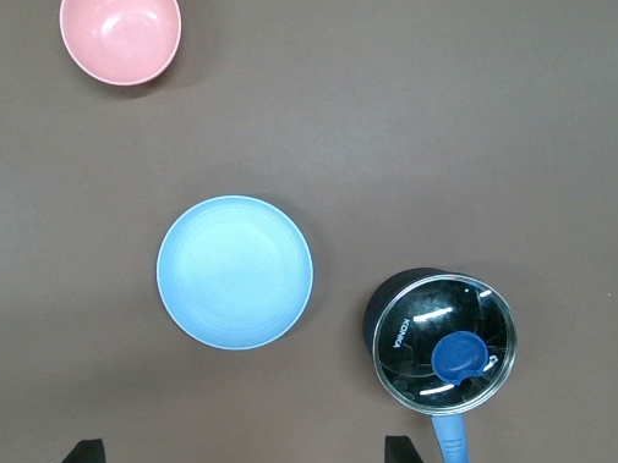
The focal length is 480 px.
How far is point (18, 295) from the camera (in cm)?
63.2
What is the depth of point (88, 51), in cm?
56.5
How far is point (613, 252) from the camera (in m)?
0.624
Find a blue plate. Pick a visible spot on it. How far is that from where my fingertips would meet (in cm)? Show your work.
Where the fingertips would meet: pixel (246, 446), depth ≈ 16.4 cm
Blue plate: pixel (234, 274), depth ≈ 62.5 cm
Ahead = object depth − fingertip depth = 62.5 − 16.4 = 46.1 cm
Right of the fingertips ≈ -4.6 cm
Down from the fingertips ≈ -6.0 cm
Total distance = √(ahead² + right² + down²) = √(46.1² + (-4.6)² + (-6.0)²) = 46.7 cm
